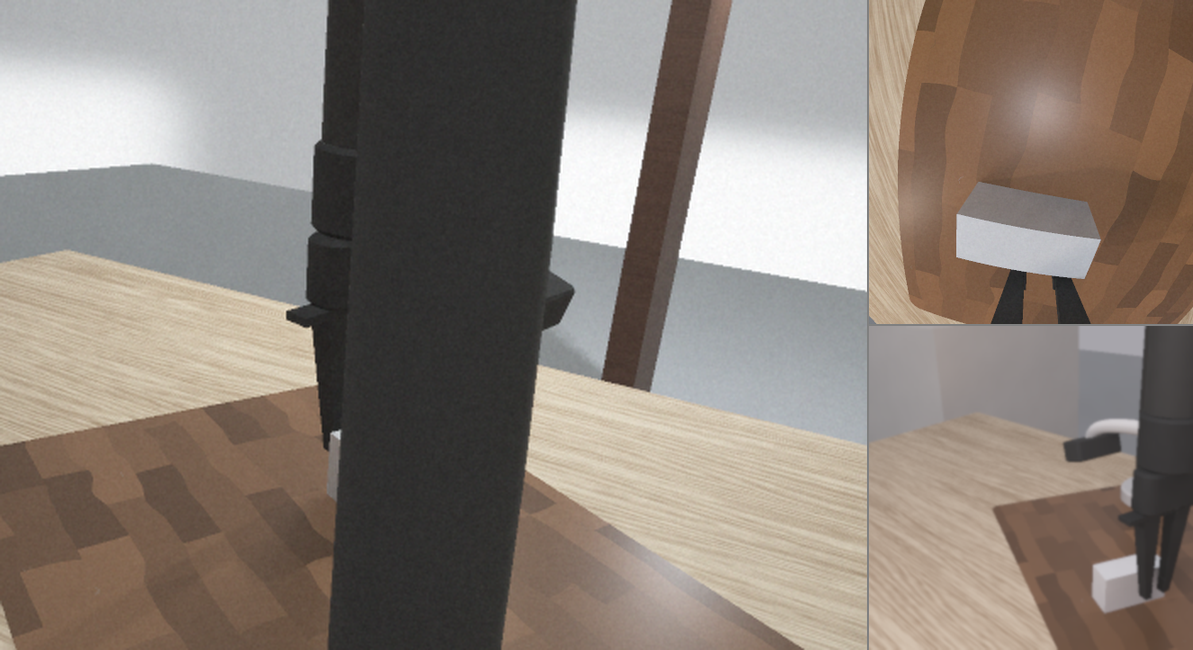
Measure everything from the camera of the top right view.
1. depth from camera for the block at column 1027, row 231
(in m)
0.109 meters.
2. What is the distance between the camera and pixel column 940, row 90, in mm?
132 millimeters.
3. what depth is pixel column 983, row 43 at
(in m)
0.123 meters.
